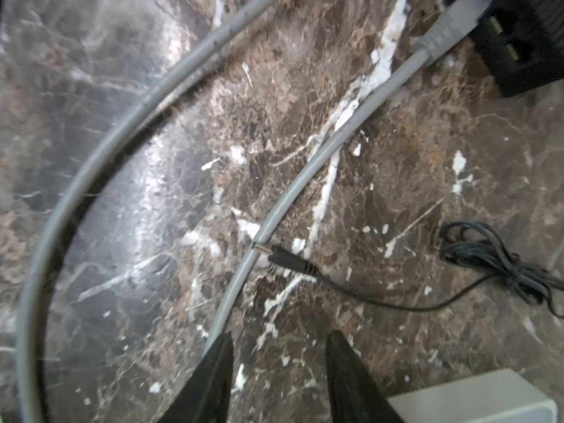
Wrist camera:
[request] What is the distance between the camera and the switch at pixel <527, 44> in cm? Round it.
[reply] Approximately 10 cm.
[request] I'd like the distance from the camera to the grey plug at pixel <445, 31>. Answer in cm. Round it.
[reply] Approximately 10 cm.
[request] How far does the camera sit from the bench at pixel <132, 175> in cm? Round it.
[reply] Approximately 11 cm.
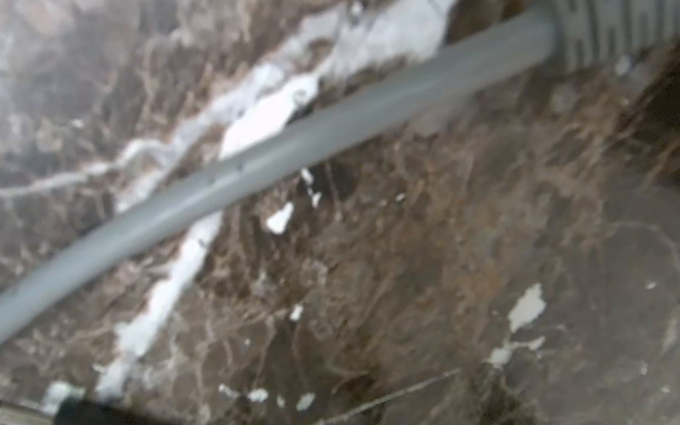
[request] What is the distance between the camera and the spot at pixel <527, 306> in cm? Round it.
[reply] Approximately 9 cm.
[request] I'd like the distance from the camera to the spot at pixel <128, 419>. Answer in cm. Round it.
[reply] Approximately 8 cm.
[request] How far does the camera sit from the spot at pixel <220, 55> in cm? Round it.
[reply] Approximately 6 cm.
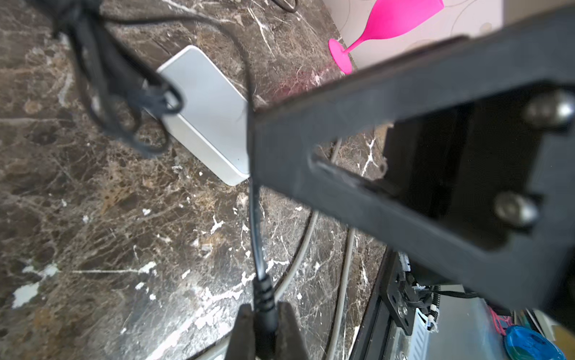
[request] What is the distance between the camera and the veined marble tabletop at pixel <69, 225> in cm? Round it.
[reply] Approximately 12 cm.
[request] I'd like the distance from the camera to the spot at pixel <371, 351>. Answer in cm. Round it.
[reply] Approximately 28 cm.
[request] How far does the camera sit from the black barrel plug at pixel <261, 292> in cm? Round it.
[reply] Approximately 9 cm.
